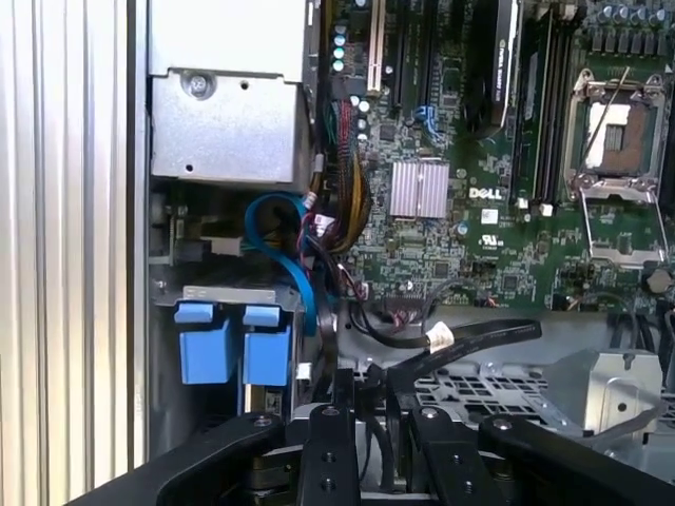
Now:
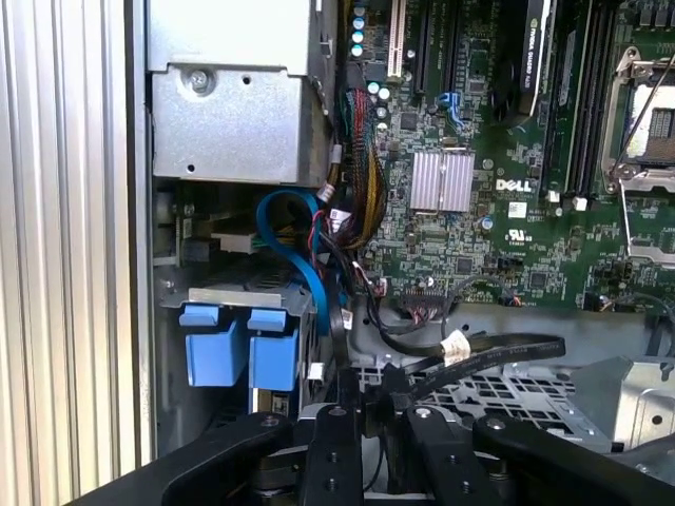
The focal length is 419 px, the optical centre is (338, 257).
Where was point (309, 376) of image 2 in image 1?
[298, 376]
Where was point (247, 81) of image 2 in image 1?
[245, 87]
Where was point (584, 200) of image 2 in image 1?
[550, 207]
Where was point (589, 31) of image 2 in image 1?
[549, 53]
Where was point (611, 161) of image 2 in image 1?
[572, 171]
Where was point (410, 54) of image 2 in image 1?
[388, 70]
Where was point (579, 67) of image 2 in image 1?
[541, 86]
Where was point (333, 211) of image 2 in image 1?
[318, 216]
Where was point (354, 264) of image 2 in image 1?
[339, 266]
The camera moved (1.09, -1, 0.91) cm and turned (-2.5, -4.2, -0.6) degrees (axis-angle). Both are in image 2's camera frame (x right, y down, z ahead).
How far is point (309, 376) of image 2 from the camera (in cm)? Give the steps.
Match in image 1: (298, 376)
Lens distortion: small
Corrected for the turn = (298, 376) rotated by (2.5, 4.2, 0.6) degrees = (328, 356)
Disparity in y = 356 − 376 = -20 px
Pixels from centre = 356 − 257 = 99 px
Depth = (focal length × move down − pixels from centre × move ahead) / disparity = (419 × (-1) − 99 × 0.91) / (-20) = (-419 − 90.09) / (-20) = -509.09 / (-20) = 25.5 cm
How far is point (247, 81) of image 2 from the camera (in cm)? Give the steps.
Match in image 1: (245, 87)
Lens distortion: small
Corrected for the turn = (245, 87) rotated by (2.5, 4.2, 0.6) degrees = (277, 67)
Disparity in x = 277 − 247 = 30 px
Pixels from centre = 277 − 338 = -61 px
Depth = (focal length × move right − pixels from centre × move ahead) / disparity = (419 × 1.09 − (-61) × 0.91) / 30 = (456.71 − (-55.51)) / 30 = 512.22 / 30 = 17.1 cm
